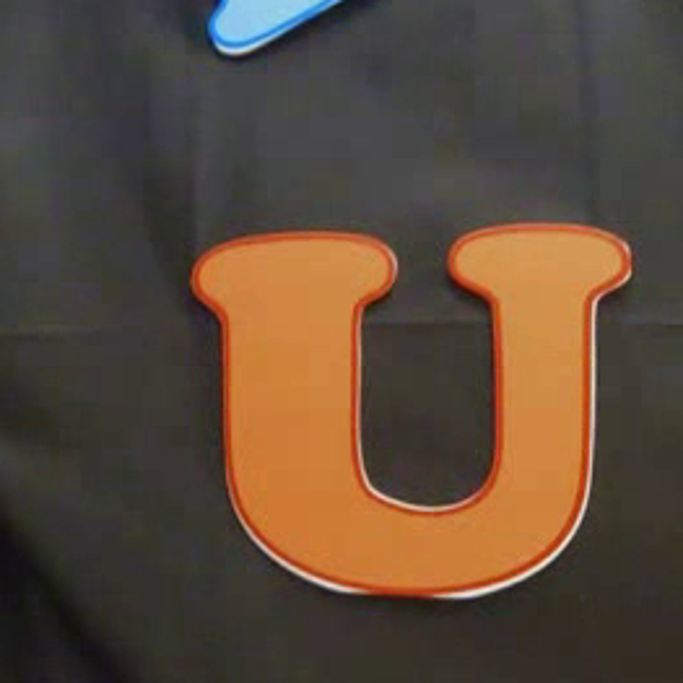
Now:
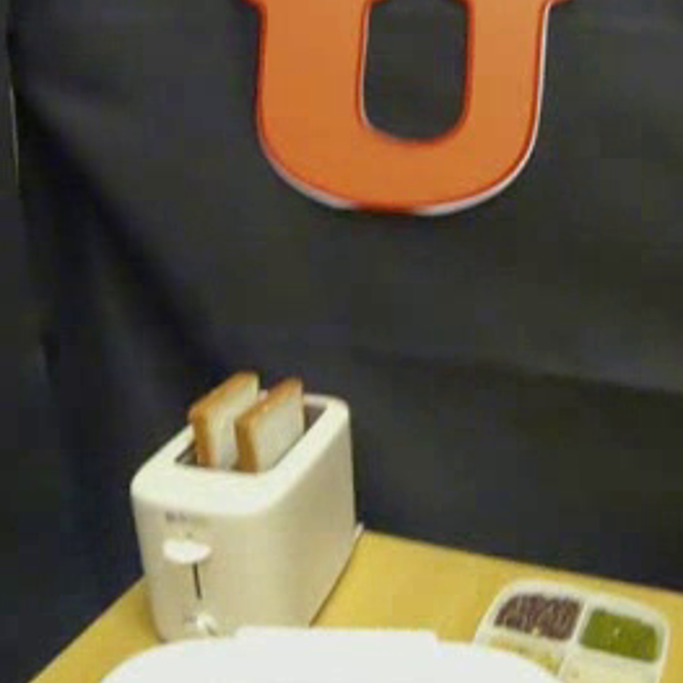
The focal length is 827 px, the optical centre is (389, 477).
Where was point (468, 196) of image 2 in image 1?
[508, 575]
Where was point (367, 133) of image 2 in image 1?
[371, 497]
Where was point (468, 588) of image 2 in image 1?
out of view
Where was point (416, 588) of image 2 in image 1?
out of view
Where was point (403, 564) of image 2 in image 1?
out of view
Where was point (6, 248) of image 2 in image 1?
out of view
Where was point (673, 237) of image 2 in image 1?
out of view
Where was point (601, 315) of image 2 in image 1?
out of view
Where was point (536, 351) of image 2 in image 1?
out of view
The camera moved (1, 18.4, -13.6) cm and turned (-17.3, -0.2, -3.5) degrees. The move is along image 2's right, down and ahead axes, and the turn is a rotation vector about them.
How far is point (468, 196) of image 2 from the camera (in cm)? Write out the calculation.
Same point in image 1: (508, 575)
Lens distortion: too large to triangulate
Depth ≈ 70.4 cm
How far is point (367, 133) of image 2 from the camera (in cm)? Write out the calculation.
Same point in image 1: (371, 497)
Lens distortion: too large to triangulate
Depth ≈ 69.8 cm
